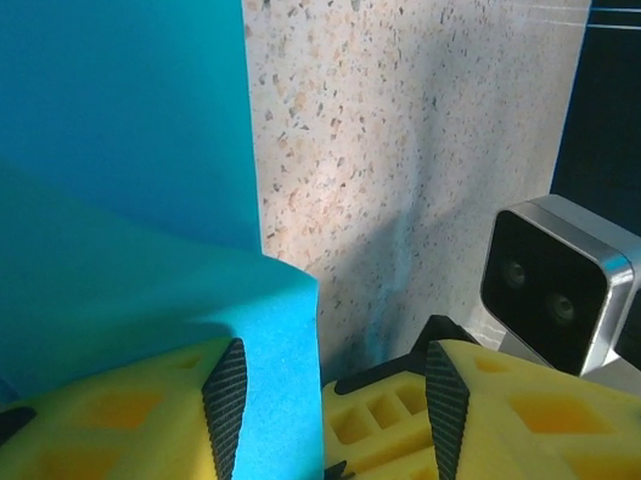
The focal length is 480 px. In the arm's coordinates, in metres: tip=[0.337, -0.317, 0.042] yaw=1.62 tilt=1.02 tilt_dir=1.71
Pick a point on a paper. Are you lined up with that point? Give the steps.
Paper: at (99, 140)
Going straight down, the gripper lands at: (291, 341)
Offset right in the picture ≈ -0.023 m
Offset up in the picture ≈ 0.046 m
Picture right, in the arm's axes = (cos(yaw), sin(yaw)) = (cos(1.62), sin(1.62)) = (-0.049, 0.999)
Picture up, in the arm's axes = (-sin(yaw), cos(yaw)) = (-0.999, -0.049)
Move = offset right * picture right + offset up * picture up = -0.023 * (-0.049, 0.999) + 0.046 * (-0.999, -0.049) = (-0.045, -0.025) m
Goal = tip + move = (0.337, -0.317) + (-0.045, -0.025) = (0.292, -0.342) m
Length of the move = sqrt((-0.045)^2 + (-0.025)^2) = 0.051 m
Lined up (within 0.02 m)? 0.051 >= 0.02, so no
